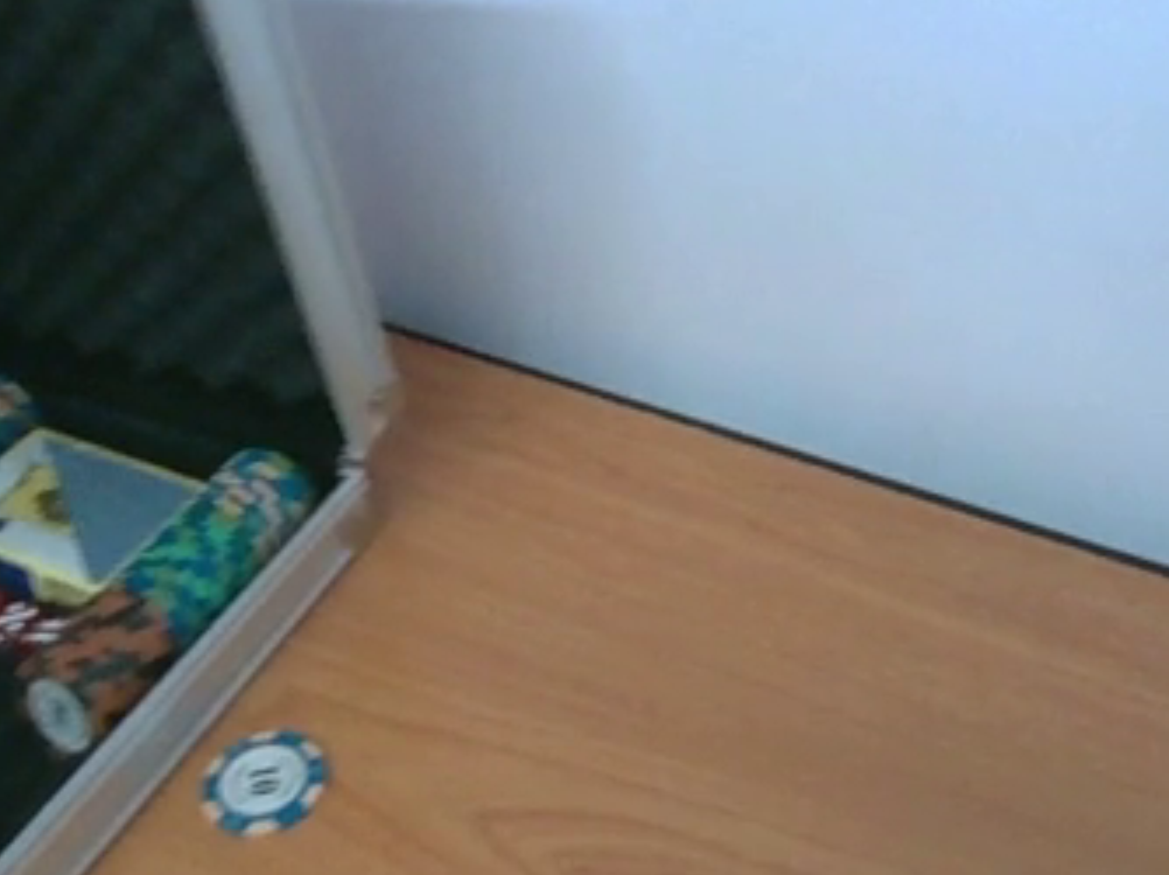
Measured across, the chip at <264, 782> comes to 4.0 centimetres.
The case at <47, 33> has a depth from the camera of 43.5 centimetres.
